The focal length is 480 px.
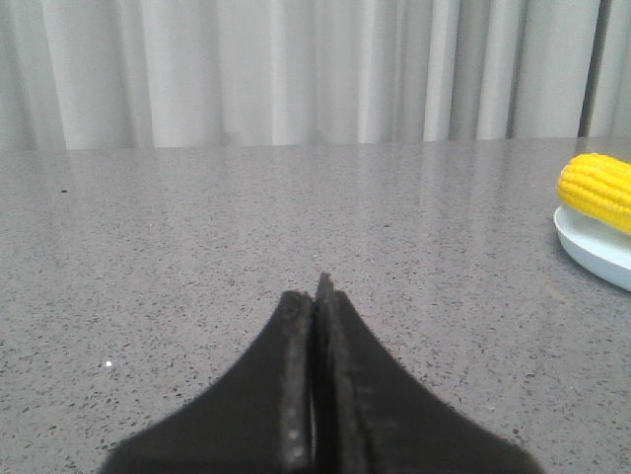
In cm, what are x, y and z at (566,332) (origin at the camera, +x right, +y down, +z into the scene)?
(14.2, 6.7, 27.7)

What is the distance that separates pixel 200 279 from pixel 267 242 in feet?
0.245

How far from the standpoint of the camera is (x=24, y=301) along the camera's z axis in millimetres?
321

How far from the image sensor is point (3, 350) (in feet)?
0.892

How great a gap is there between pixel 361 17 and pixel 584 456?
630 millimetres

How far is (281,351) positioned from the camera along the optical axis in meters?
0.084

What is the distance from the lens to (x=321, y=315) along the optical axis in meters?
0.106

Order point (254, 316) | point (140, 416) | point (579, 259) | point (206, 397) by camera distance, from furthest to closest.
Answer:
point (579, 259), point (254, 316), point (140, 416), point (206, 397)

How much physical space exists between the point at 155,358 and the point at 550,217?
1.168ft

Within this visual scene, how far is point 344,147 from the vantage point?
73.0 cm

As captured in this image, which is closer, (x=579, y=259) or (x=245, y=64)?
(x=579, y=259)

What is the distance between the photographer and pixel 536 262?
1.178 feet

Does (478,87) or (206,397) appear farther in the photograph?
(478,87)

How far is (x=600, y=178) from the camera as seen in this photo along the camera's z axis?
37.2cm

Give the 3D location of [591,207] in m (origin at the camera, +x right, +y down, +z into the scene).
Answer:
(0.213, -0.006, 0.377)

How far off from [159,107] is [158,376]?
1.811 feet

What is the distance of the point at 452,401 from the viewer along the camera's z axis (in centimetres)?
22.8

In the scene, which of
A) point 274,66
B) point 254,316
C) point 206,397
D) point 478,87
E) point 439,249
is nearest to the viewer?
point 206,397

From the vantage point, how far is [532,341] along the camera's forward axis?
10.63 inches

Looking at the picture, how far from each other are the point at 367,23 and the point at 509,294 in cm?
50.1

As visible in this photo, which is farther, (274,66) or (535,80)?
(535,80)

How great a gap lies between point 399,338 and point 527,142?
21.95 inches

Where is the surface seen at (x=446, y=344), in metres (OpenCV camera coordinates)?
(0.072, 0.071, 0.269)
